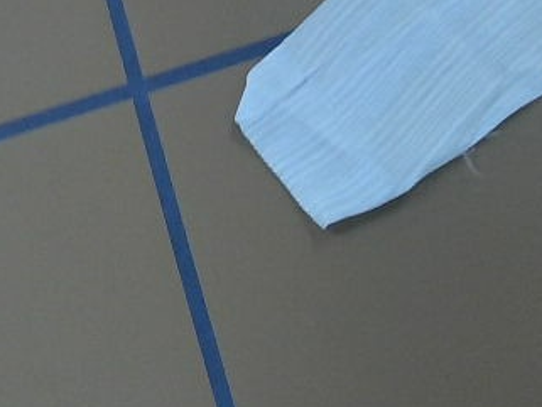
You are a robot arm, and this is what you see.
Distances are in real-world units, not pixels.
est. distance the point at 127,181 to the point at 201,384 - 12.5 centimetres
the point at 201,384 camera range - 45.5 centimetres
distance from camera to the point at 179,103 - 47.1 centimetres
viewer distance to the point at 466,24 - 46.7 centimetres
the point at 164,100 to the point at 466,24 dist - 18.5 centimetres
